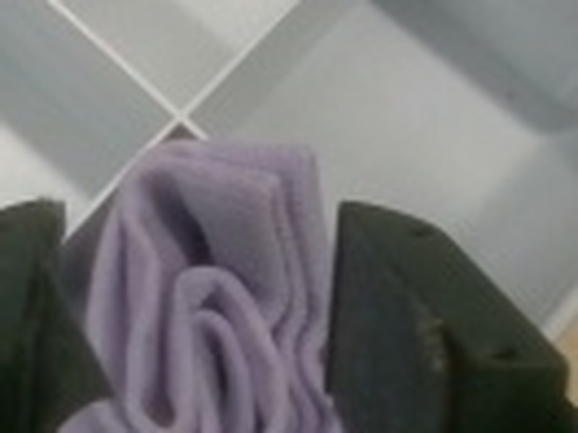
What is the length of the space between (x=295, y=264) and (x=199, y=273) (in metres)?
0.016

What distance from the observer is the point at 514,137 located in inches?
9.15

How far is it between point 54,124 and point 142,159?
0.066 m

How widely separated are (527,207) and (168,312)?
0.106 metres

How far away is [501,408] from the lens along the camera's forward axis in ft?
0.251

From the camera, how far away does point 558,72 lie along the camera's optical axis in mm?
225

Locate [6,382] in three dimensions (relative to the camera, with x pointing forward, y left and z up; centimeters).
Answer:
(7.1, 2.2, -1.3)

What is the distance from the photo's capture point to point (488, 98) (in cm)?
23.3

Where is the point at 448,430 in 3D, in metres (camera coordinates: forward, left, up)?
(0.078, -0.012, -0.017)

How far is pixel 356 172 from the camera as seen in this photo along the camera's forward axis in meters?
0.224

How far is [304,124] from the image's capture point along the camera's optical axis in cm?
22.4

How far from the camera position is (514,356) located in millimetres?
77

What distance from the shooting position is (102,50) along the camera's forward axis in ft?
0.530

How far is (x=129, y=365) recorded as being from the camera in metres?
0.151

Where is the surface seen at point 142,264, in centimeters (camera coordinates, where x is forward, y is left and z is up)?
(15.2, 2.4, -0.8)

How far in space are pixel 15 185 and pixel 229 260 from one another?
0.074 metres

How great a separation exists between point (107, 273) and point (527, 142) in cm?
11.8
